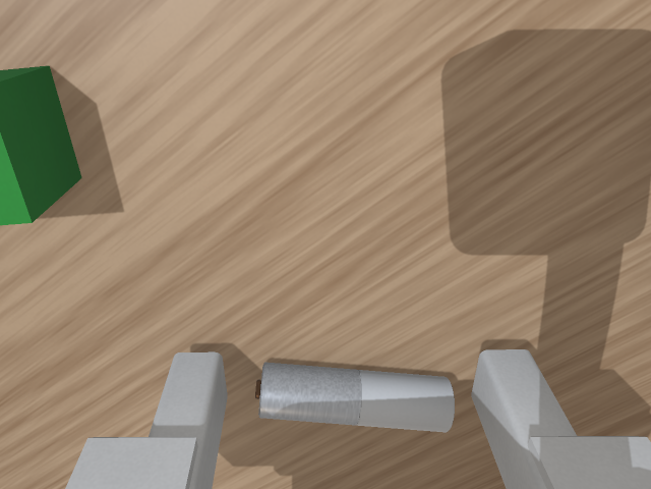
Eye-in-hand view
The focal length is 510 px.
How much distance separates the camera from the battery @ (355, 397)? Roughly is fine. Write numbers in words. thirteen centimetres
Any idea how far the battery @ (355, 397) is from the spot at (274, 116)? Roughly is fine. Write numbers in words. seven centimetres
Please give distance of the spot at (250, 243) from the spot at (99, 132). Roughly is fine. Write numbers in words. four centimetres
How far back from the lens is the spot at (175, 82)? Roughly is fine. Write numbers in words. ten centimetres
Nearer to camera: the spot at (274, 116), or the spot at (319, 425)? the spot at (274, 116)
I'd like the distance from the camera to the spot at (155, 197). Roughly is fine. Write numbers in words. twelve centimetres
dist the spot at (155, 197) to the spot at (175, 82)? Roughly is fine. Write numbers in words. three centimetres
